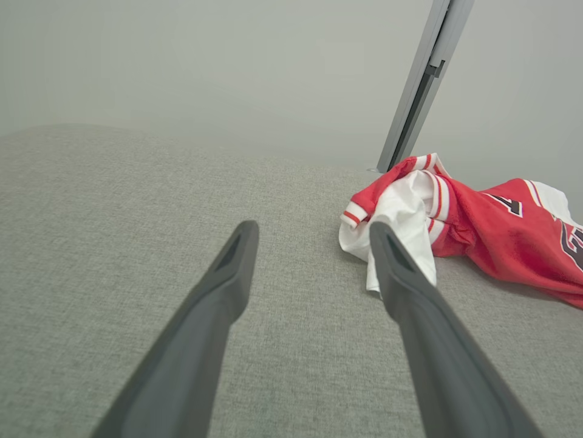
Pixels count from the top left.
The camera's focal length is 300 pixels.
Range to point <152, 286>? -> Approximately 203 mm
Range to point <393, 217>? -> Approximately 213 mm
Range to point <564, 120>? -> Approximately 593 mm
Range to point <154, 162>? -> Approximately 341 mm
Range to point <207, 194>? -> Approximately 298 mm
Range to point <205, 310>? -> Approximately 73 mm
